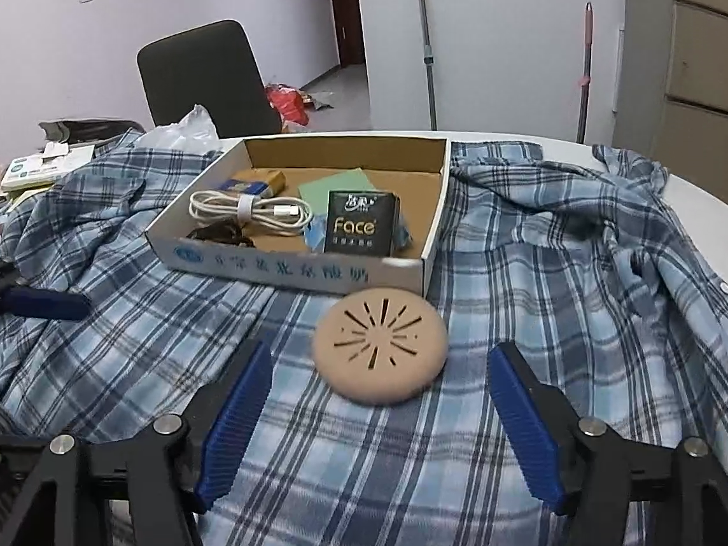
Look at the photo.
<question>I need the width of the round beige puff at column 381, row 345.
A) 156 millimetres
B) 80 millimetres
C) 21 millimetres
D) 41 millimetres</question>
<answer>B</answer>
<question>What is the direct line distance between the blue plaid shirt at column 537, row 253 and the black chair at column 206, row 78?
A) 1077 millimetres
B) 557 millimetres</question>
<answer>A</answer>
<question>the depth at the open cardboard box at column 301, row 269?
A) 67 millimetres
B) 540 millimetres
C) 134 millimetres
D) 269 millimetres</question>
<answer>D</answer>
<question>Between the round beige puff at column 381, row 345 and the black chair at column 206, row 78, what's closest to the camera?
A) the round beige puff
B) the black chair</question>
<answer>A</answer>
